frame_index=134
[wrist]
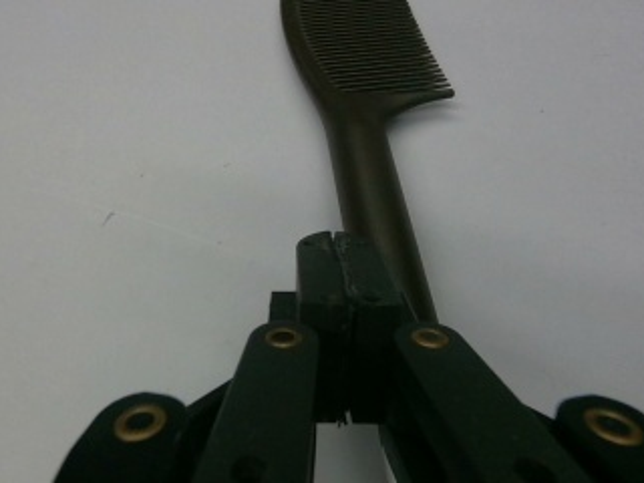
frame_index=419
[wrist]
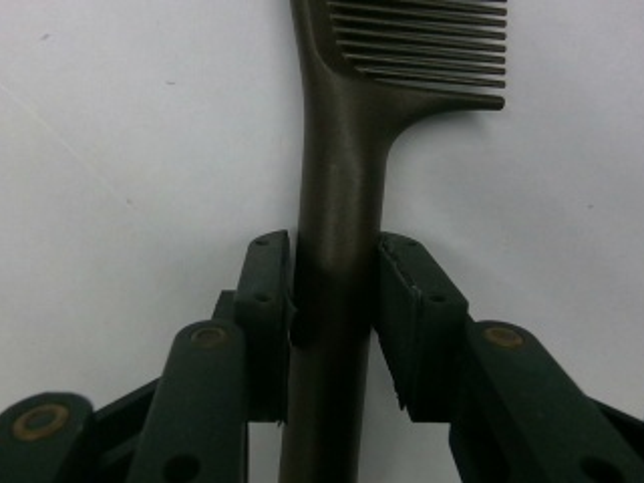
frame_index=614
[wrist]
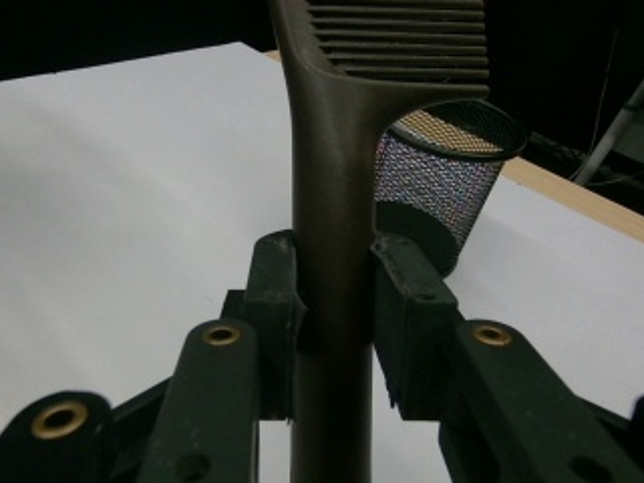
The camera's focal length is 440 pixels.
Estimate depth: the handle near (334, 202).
8.3 centimeters.

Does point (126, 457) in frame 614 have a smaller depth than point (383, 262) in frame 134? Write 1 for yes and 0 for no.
1

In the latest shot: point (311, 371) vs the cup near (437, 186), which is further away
The cup near (437, 186).

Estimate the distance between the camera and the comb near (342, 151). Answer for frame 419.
8.1 centimeters.

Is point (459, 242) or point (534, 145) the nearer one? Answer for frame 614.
Point (459, 242).

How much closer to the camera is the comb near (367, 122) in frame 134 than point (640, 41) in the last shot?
131.9 centimeters.

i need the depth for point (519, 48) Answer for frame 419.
10.7 centimeters.

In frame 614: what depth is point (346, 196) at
8.3 centimeters.

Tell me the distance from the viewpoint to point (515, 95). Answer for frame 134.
15.7 centimeters.

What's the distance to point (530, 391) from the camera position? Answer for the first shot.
11.3 centimeters.

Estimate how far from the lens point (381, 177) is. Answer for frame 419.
8.4 centimeters.

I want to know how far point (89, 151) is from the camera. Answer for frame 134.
16.0 centimeters.

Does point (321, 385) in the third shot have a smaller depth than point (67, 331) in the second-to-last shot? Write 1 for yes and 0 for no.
1

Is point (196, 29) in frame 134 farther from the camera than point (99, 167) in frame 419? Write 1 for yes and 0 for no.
1

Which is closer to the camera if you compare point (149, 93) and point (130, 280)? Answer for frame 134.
Point (130, 280).

